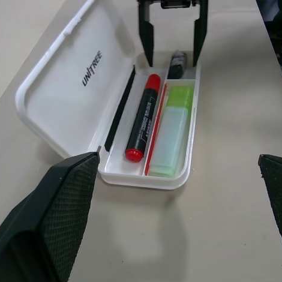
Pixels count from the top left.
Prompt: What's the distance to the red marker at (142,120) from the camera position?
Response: 238 millimetres

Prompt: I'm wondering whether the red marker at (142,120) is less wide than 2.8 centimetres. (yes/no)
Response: yes

